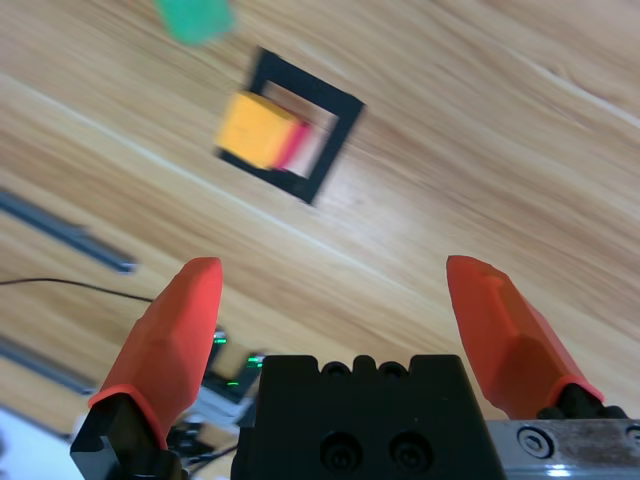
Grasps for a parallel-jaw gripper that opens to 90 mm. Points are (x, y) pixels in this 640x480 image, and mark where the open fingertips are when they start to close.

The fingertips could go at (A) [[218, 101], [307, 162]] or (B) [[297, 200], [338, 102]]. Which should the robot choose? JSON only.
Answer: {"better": "A", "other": "misses"}

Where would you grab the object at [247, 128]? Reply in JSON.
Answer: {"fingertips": [[227, 109], [299, 154]]}

